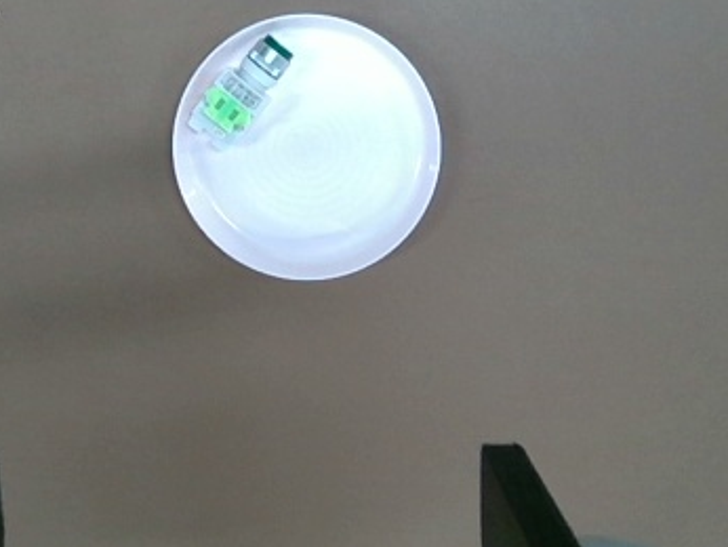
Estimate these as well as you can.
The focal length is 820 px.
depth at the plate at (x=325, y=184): 58 cm
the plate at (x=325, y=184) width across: 19 cm
